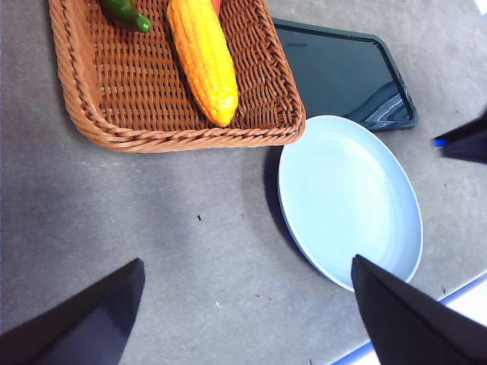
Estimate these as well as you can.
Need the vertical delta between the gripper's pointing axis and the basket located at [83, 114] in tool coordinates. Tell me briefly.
36 mm up in the tool frame.
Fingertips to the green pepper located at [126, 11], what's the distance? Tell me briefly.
Something like 261 mm.
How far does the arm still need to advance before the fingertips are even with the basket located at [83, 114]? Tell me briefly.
109 mm in the pointing direction.
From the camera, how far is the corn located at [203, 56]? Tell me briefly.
Roughly 306 mm from the viewpoint.
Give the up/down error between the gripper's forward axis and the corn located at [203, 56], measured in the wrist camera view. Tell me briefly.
68 mm up.
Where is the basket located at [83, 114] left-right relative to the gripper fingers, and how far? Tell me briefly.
Something like 103 mm left.
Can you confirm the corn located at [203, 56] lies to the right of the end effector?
no
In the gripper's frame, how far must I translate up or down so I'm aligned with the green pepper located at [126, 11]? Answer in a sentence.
It's 103 mm up.
